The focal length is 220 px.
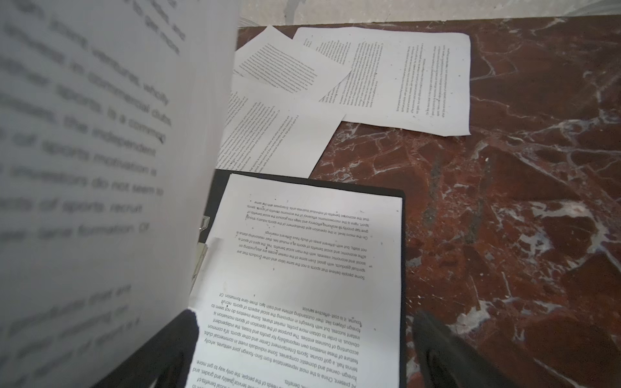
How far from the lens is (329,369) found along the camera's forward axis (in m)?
0.19

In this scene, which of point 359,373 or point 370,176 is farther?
point 370,176

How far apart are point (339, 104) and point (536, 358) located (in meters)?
0.32

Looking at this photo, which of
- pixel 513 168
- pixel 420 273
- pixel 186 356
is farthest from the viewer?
pixel 513 168

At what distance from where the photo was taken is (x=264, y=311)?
0.21 metres

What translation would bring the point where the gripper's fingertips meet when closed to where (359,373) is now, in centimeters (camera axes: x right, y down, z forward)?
(4.9, 8.8, 8.9)

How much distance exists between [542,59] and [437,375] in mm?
447

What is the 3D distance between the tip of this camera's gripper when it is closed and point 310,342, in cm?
12.6

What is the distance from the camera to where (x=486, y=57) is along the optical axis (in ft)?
1.07

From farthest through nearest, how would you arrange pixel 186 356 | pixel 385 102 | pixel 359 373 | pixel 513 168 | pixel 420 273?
pixel 385 102
pixel 513 168
pixel 420 273
pixel 359 373
pixel 186 356

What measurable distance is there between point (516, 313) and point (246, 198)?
28.2cm

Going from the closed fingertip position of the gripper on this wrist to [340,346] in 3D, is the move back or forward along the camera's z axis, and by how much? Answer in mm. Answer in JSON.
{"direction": "forward", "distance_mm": 98}

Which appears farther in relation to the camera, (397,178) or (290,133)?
(290,133)

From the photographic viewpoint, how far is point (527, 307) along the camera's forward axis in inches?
7.48

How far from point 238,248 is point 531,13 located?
577 millimetres

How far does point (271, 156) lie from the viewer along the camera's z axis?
0.978 ft

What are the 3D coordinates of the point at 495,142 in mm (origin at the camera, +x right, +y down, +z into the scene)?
(232, -61, 264)

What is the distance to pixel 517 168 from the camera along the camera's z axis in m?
0.25

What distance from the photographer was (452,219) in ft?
0.76

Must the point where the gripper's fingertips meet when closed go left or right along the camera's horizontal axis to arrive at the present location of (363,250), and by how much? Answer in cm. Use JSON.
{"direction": "right", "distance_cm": 6.3}

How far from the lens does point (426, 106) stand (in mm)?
301

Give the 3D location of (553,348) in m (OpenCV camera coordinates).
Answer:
(0.203, 0.115, 0.176)

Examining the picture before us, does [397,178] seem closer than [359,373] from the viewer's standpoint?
No

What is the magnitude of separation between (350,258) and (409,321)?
71 mm

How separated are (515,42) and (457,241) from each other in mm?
331

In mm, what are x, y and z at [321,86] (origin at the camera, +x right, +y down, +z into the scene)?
(30, -161, 345)

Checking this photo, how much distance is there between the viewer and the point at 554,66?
0.30 m
